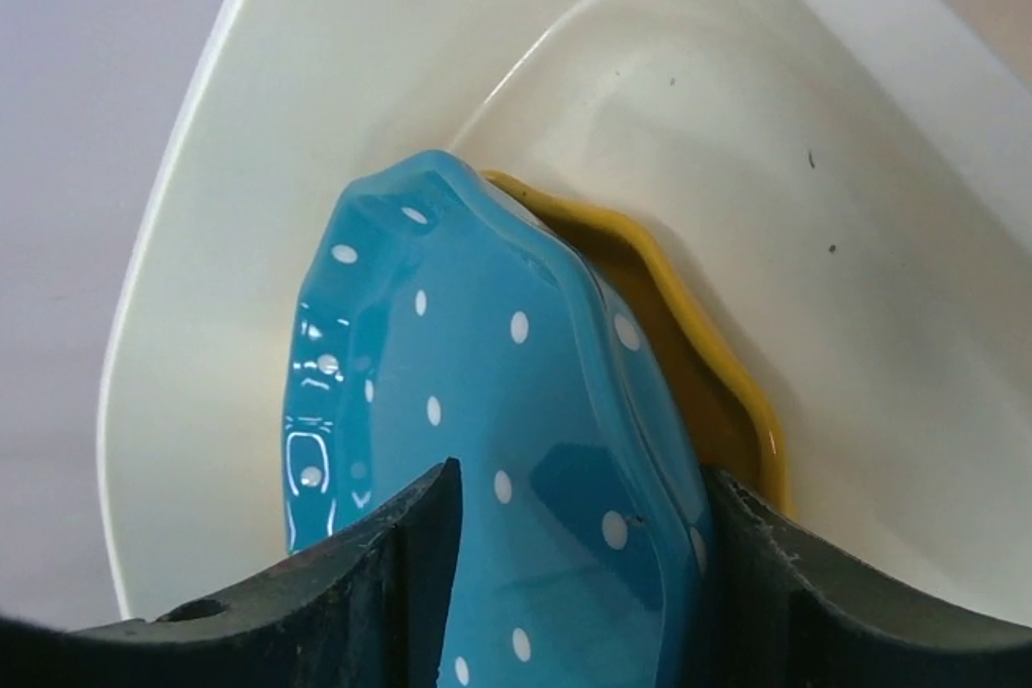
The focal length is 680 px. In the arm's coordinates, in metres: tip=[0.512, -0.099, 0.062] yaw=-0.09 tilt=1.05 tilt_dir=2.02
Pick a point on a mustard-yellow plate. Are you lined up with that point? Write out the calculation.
Mustard-yellow plate: at (716, 410)
Spot straight below the gripper: (578, 476)
Offset right in the picture: about 0.020 m
Offset up in the picture: about 0.015 m
Picture right, in the arm's axes = (cos(yaw), sin(yaw)) = (cos(-0.09), sin(-0.09)) = (0.996, -0.090)
Picture up, in the arm's axes = (-sin(yaw), cos(yaw)) = (0.090, 0.996)
Move = offset right * picture right + offset up * picture up = 0.020 * (0.996, -0.090) + 0.015 * (0.090, 0.996) = (0.021, 0.013) m
Target = tip + move = (0.512, -0.099) + (0.021, 0.013) = (0.533, -0.086) m
Length of the move = sqrt(0.021^2 + 0.013^2) = 0.025 m
Lined up (within 0.02 m)? 0.025 >= 0.02, so no
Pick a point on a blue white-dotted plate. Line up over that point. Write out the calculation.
Blue white-dotted plate: at (464, 410)
Spot straight below the gripper: (578, 476)
Offset right in the picture: about -0.037 m
Offset up in the picture: about 0.013 m
Picture right, in the arm's axes = (cos(yaw), sin(yaw)) = (cos(-0.09), sin(-0.09)) = (0.996, -0.090)
Picture up, in the arm's axes = (-sin(yaw), cos(yaw)) = (0.090, 0.996)
Move = offset right * picture right + offset up * picture up = -0.037 * (0.996, -0.090) + 0.013 * (0.090, 0.996) = (-0.036, 0.016) m
Target = tip + move = (0.512, -0.099) + (-0.036, 0.016) = (0.476, -0.083) m
Length of the move = sqrt((-0.036)^2 + 0.016^2) = 0.039 m
Already lined up (within 0.02 m)? 0.039 >= 0.02, so no
